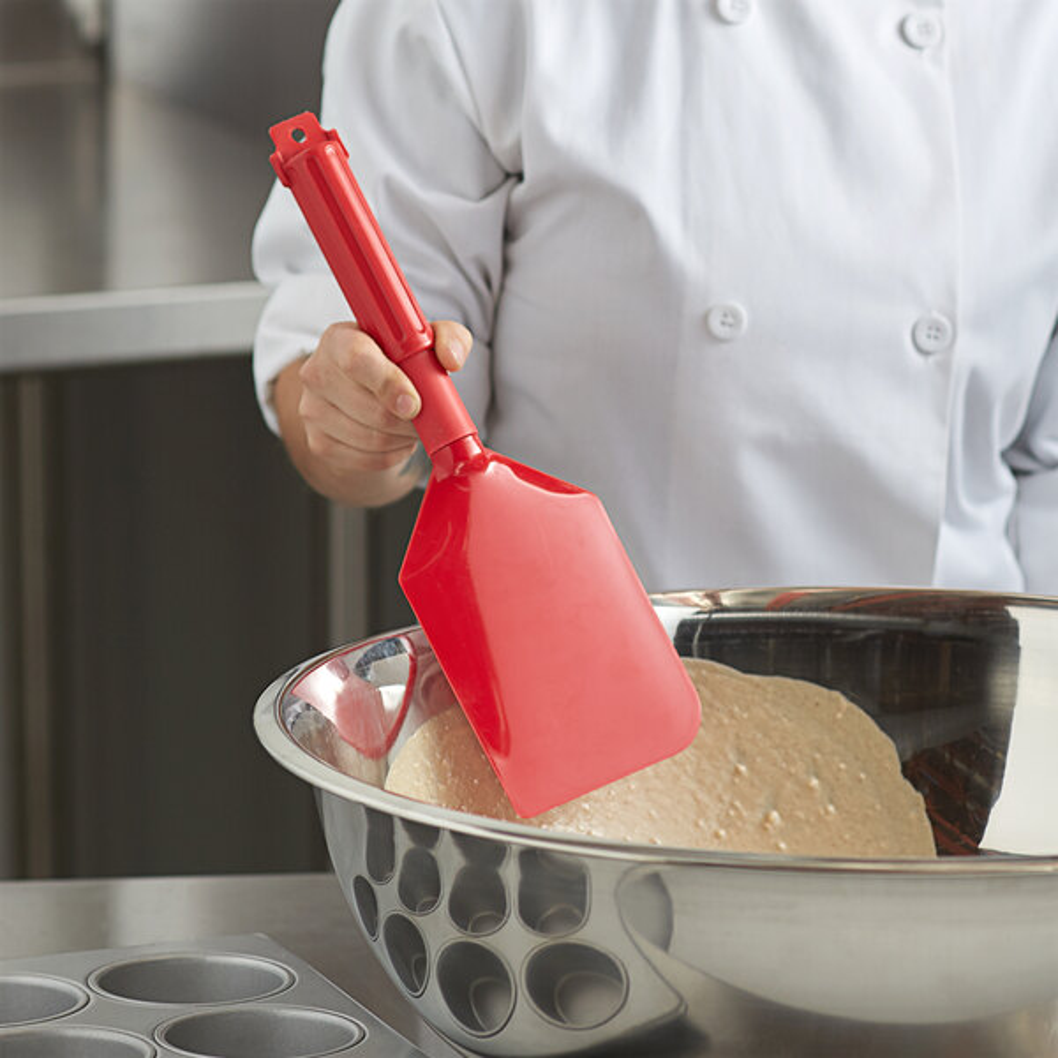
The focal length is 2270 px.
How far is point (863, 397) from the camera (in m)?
1.354
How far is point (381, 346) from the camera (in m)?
1.063
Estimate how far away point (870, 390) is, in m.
1.352
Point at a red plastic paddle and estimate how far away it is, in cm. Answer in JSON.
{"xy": [505, 549], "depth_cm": 104.0}
